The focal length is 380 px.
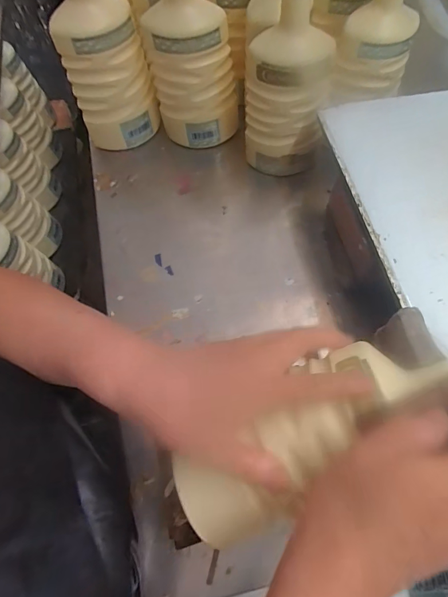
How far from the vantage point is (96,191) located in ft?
1.783

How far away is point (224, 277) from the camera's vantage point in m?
0.481

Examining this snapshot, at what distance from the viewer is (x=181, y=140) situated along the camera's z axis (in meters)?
0.568

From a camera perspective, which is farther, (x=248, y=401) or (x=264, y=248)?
(x=264, y=248)

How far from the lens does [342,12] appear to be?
1.508 feet

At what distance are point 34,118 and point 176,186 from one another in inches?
17.69

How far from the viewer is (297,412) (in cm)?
25.8

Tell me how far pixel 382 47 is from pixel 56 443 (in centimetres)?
51.7

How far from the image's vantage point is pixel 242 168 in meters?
0.557

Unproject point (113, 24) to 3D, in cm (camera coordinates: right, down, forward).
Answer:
(-12.2, -31.0, 42.5)

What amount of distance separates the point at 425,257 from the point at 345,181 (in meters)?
0.118

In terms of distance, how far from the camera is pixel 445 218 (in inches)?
13.98

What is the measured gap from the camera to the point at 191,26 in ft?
1.362

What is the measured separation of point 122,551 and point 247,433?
12.4cm

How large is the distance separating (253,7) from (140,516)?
22.70 inches

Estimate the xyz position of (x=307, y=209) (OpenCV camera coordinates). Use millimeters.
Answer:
(120, -128, 519)

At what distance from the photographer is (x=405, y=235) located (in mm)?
350

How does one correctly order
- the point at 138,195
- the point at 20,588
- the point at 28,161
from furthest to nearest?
the point at 28,161 → the point at 138,195 → the point at 20,588

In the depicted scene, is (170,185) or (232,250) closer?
(232,250)

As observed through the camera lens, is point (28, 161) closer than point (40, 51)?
Yes

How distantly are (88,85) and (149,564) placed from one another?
0.525 m

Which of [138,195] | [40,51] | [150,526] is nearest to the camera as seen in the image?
[150,526]

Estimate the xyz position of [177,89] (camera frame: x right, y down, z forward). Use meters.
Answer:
(-0.058, -0.270, 0.479)
